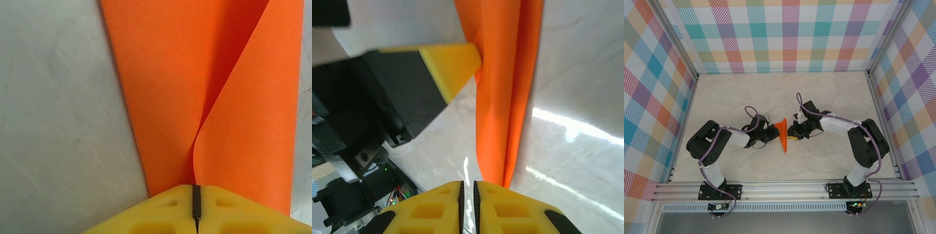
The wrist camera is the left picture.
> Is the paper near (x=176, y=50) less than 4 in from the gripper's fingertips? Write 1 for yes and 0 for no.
1
